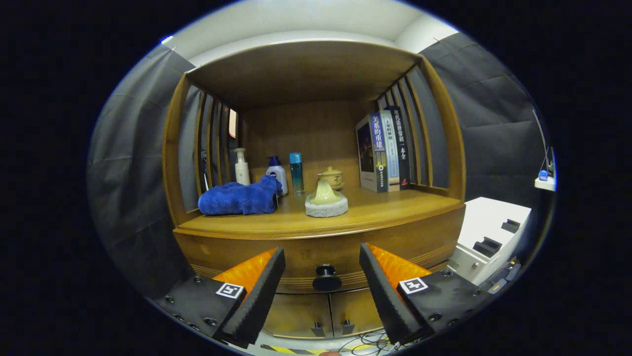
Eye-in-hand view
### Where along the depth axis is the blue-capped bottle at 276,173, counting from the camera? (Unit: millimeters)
It's 503 millimeters away.

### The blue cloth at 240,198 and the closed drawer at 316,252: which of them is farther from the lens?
the blue cloth

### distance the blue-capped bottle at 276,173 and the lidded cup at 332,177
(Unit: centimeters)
Estimated: 17.6 centimeters.

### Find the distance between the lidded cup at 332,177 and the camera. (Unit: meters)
That's 0.495 meters.

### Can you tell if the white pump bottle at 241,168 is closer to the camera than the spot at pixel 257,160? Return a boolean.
True

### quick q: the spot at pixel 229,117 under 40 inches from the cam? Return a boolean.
True

